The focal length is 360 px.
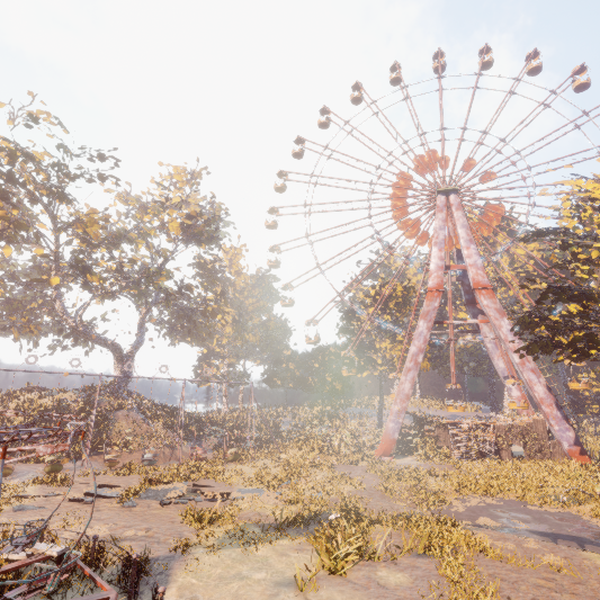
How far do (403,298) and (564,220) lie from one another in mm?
26178

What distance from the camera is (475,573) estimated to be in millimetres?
10351

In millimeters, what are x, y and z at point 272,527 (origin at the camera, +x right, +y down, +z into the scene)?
(-996, 8393, 13623)

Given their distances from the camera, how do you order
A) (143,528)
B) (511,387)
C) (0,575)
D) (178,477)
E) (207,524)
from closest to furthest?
(0,575), (143,528), (207,524), (178,477), (511,387)

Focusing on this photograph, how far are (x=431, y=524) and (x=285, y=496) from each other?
6606mm

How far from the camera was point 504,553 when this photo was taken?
12209 millimetres

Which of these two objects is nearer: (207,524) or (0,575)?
(0,575)

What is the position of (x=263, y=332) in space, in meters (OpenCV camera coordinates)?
(-6.78, 6.08, 68.26)

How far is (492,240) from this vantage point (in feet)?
207

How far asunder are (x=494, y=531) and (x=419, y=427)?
66.5ft

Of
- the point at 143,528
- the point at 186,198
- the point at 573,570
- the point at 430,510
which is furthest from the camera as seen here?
the point at 186,198

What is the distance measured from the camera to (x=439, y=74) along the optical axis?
46.9m

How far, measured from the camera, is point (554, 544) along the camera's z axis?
13.5m

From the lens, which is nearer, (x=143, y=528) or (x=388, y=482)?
(x=143, y=528)

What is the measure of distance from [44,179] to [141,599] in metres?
29.4

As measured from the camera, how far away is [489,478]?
25031 mm

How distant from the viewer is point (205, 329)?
60195mm

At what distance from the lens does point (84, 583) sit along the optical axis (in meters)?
9.40

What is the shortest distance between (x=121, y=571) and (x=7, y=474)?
17.1 m

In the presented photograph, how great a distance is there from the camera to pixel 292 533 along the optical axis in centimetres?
1338

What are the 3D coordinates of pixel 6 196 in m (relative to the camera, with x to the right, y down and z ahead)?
(-22.81, -8.07, 27.75)

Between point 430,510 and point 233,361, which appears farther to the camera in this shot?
point 233,361

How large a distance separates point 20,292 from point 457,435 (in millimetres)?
66774
